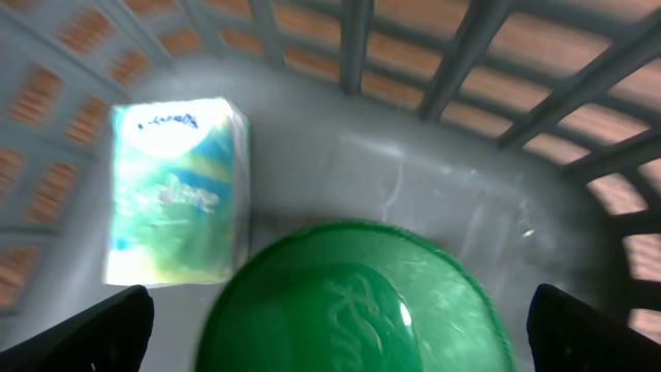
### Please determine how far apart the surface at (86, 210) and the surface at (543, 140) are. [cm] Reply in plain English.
Straight line: 20 cm.

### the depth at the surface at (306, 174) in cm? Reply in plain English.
Looks like 16 cm.

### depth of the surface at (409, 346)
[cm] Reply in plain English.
Around 7 cm.

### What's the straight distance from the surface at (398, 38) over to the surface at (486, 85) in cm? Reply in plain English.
Looks like 3 cm.

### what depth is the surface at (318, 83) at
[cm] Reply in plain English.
It's roughly 16 cm from the lens.

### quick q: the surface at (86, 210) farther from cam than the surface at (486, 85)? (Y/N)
Y

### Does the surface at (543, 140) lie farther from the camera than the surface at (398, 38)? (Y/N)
Y

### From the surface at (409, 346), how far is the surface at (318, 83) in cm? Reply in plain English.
Somewhere around 12 cm.

